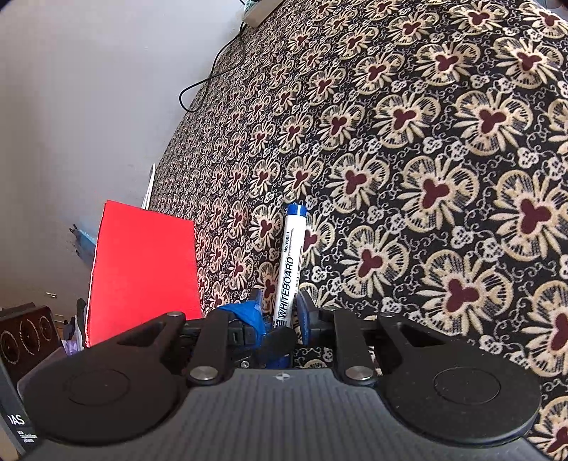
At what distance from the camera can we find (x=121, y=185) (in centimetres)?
74.6

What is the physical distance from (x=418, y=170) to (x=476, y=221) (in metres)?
0.041

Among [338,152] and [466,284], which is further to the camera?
[338,152]

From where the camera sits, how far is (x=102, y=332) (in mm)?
194

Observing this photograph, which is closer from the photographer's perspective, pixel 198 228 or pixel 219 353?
pixel 219 353

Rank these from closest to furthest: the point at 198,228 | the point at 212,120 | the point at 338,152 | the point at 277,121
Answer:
the point at 338,152
the point at 277,121
the point at 198,228
the point at 212,120

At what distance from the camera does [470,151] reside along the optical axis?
0.322ft

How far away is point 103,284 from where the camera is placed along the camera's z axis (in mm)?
222

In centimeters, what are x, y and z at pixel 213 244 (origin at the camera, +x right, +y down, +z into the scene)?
(-7.9, 1.5, 28.9)

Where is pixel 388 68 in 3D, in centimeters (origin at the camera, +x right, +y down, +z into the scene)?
(7.0, -11.0, 14.4)

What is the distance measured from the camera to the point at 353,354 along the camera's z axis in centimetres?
6.3

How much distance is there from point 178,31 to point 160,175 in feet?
1.209

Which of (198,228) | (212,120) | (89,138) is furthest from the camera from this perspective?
(89,138)

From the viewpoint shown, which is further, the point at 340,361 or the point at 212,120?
the point at 212,120

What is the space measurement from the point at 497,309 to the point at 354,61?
0.190 metres

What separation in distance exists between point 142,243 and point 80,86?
0.533m

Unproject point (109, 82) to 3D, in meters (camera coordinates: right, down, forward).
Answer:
(-0.426, -0.362, 0.465)

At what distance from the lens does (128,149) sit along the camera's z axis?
64.4 centimetres

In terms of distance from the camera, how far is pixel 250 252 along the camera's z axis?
0.736ft

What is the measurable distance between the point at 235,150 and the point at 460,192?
0.814 feet

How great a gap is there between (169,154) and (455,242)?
65.9 cm

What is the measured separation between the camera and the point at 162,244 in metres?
0.301

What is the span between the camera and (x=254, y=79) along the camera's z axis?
302 millimetres
